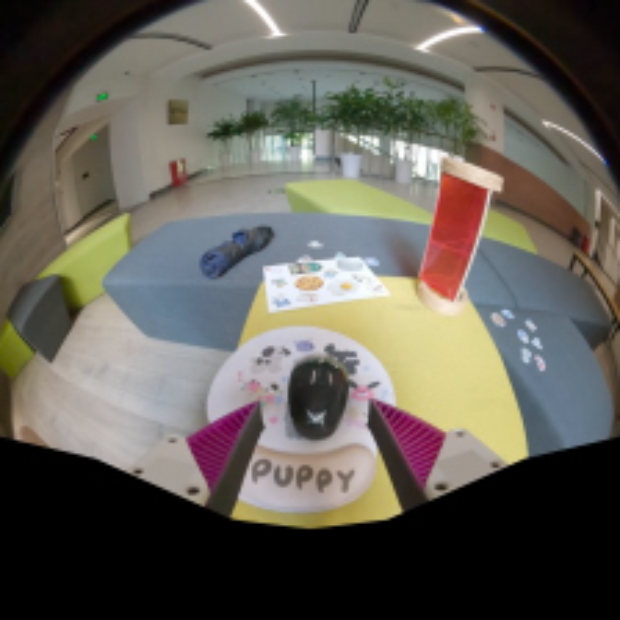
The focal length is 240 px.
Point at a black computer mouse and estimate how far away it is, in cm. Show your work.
Pixel: (316, 383)
Opposite edges: (289, 397), (347, 397)
Size in the image = 347 − 289 = 58 px
Real size ≈ 5.7 cm
Depth = focal length × real size / size in the image = 240 × 5.7 / 58 = 23.6 cm
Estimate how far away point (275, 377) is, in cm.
28.3
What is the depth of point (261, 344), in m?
0.323
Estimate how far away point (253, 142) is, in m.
4.764
